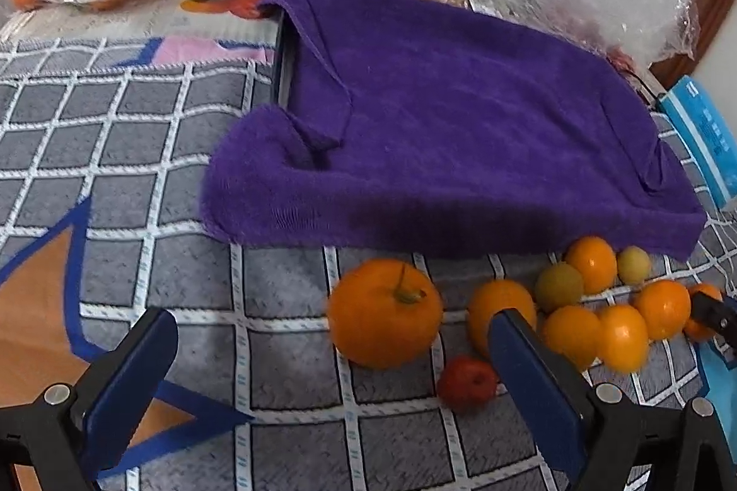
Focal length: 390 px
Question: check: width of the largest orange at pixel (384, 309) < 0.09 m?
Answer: Yes.

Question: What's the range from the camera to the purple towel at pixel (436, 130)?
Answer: The depth is 23.1 cm.

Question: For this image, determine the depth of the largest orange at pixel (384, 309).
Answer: The camera is 12.7 cm from the largest orange at pixel (384, 309).

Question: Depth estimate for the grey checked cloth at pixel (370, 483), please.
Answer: It's 11.4 cm away.

